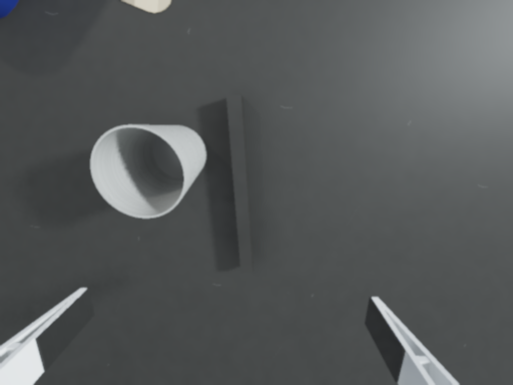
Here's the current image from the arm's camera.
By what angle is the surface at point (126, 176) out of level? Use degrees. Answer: Roughly 86°.
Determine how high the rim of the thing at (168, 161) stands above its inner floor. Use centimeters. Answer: Roughly 6.2 cm.
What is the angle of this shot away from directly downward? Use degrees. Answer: Roughly 19°.
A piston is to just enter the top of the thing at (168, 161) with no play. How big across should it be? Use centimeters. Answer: Roughly 4.7 cm.
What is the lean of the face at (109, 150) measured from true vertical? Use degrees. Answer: Roughly 3°.
